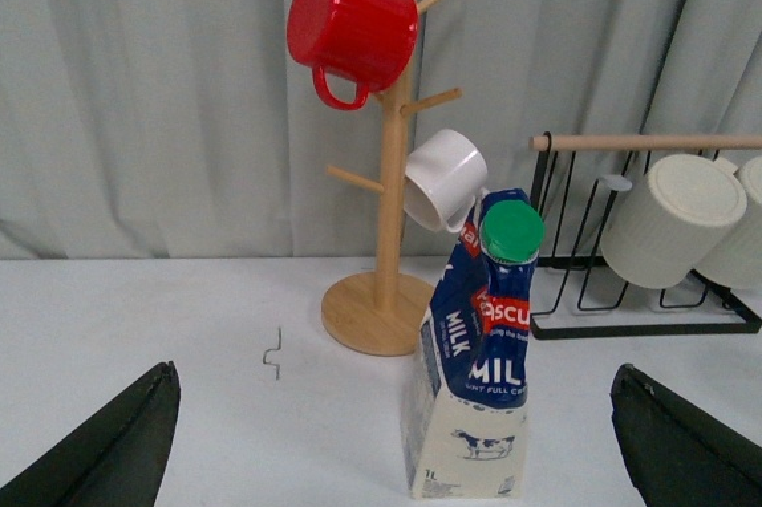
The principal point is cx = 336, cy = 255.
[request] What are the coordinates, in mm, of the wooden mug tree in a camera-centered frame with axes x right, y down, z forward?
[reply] (36, 50, 517)
